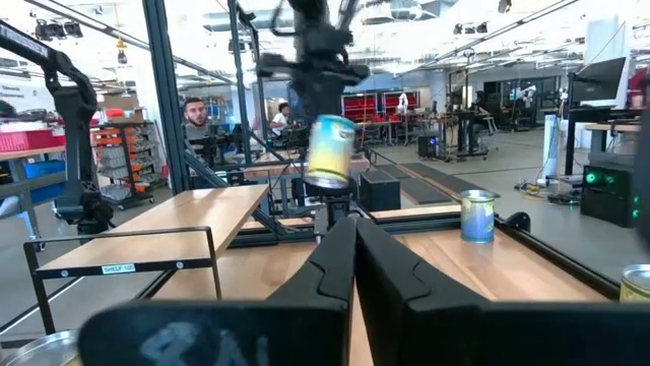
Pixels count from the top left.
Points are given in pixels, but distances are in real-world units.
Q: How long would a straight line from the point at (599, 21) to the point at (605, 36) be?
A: Roughly 0.21 m.
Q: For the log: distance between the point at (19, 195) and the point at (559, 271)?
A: Estimated: 4.50 m.
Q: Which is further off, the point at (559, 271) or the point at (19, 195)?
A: The point at (19, 195) is the more distant one.
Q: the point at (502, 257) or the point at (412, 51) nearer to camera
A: That would be the point at (502, 257).
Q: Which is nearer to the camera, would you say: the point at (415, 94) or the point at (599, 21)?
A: Closer: the point at (599, 21)
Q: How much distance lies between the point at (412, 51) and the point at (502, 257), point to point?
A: Close to 5.11 m.
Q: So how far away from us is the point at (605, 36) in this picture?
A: Its depth is about 3.85 m.
